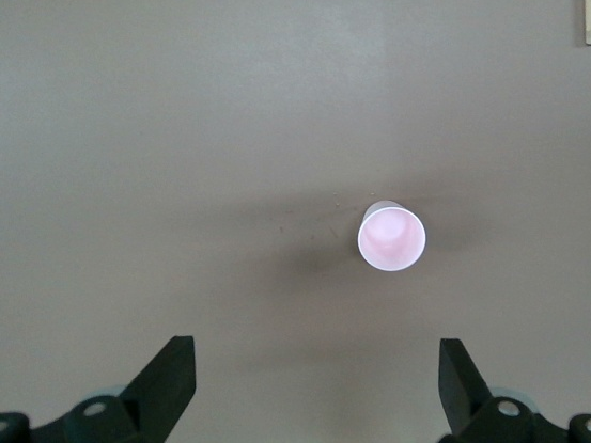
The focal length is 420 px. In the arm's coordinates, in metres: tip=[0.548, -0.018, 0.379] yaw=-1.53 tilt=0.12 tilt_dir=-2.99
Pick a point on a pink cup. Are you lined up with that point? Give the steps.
Pink cup: at (390, 232)
Where the gripper would land: (333, 177)
Offset right in the image ≈ 0.075 m
Offset up in the image ≈ -0.075 m
Image right, in the arm's axes = (cos(yaw), sin(yaw)) = (cos(-1.53), sin(-1.53)) = (0.041, -0.999)
Image up, in the arm's axes = (-sin(yaw), cos(yaw)) = (0.999, 0.041)
Move = offset right * image right + offset up * image up = 0.075 * (0.041, -0.999) + (-0.075) * (0.999, 0.041) = (-0.072, -0.078) m
New position = tip + move = (0.548, -0.018) + (-0.072, -0.078) = (0.476, -0.096) m
Length of the move = sqrt((-0.072)^2 + (-0.078)^2) = 0.106 m
Lined up (within 0.02 m)? 0.106 >= 0.02, so no
